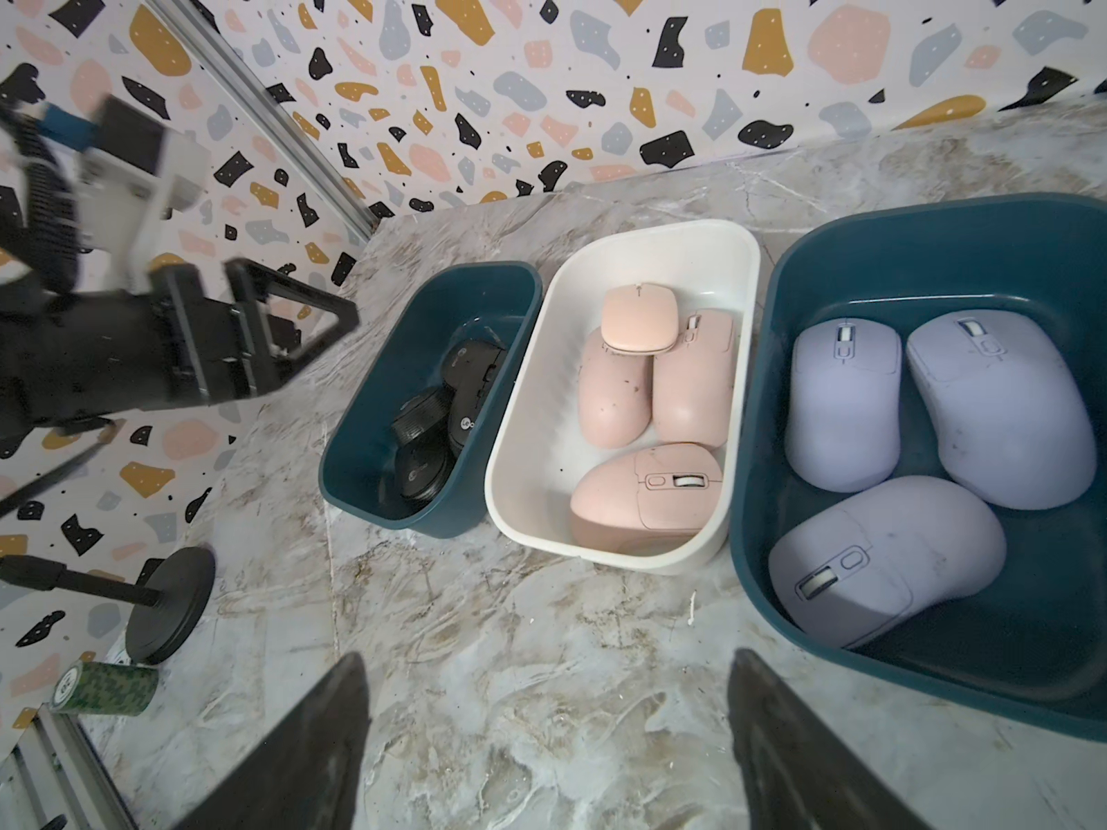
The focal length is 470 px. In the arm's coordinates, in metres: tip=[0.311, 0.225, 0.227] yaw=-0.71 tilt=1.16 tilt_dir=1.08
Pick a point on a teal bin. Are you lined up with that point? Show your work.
Teal bin: pixel (1083, 649)
Where the gripper would land if it went straight down: (726, 745)
Gap right in the picture ≈ 0.158 m
Gap up in the picture ≈ 0.029 m
Picture right, in the arm's axes = (cos(yaw), sin(yaw)) = (cos(-0.71), sin(-0.71)) = (0.758, -0.652)
Picture up, in the arm's axes = (-sin(yaw), cos(yaw)) = (0.652, 0.758)
Move = gap right * picture right + gap up * picture up = 0.158 * (0.758, -0.652) + 0.029 * (0.652, 0.758) = (0.139, -0.081) m
New position = tip + move = (0.311, 0.225) + (0.139, -0.081) = (0.450, 0.144) m
Distance to move = sqrt(0.139^2 + (-0.081)^2) = 0.161 m
Lined up (within 0.02 m)? 0.161 >= 0.02, so no
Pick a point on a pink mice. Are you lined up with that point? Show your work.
Pink mice: pixel (695, 370)
Where the gripper would land if it went straight down: (726, 745)
Gap right in the picture ≈ 0.030 m (measured in the arm's xy plane; from this camera angle, the point appears left of the landing spot)
Gap up in the picture ≈ 0.197 m
Picture right, in the arm's axes = (cos(yaw), sin(yaw)) = (cos(-0.71), sin(-0.71)) = (0.758, -0.652)
Picture up, in the arm's axes = (-sin(yaw), cos(yaw)) = (0.652, 0.758)
Move = gap right * picture right + gap up * picture up = 0.030 * (0.758, -0.652) + 0.197 * (0.652, 0.758) = (0.151, 0.130) m
New position = tip + move = (0.311, 0.225) + (0.151, 0.130) = (0.462, 0.355) m
Distance to move = sqrt(0.151^2 + 0.130^2) = 0.199 m
Lined up (within 0.02 m)? 0.199 >= 0.02, so no
